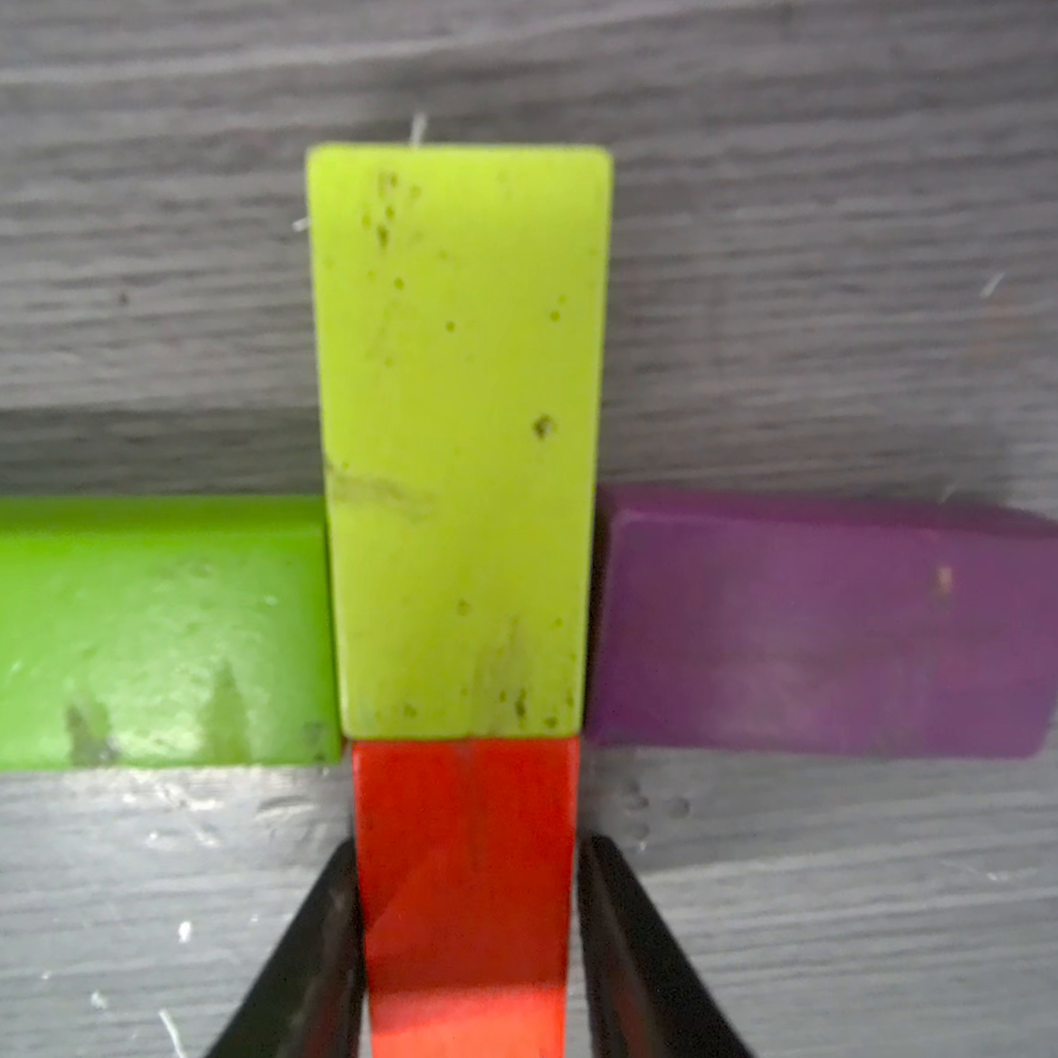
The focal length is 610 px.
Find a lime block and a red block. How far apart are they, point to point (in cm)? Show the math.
Lime block: at (459, 424), depth ≈ 6.1 cm
Red block: at (462, 920), depth ≈ 7.8 cm
Gap in the image plane ≈ 5.7 cm
Depth gap = 7.8 − 6.1 = 1.7 cm
Straight-line distance = √(gap in the image plane² + depth gap²) = √(5.7² + 1.7²) = 5.9 cm
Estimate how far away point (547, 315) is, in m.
0.058
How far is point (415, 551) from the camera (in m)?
0.064
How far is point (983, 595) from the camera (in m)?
0.070
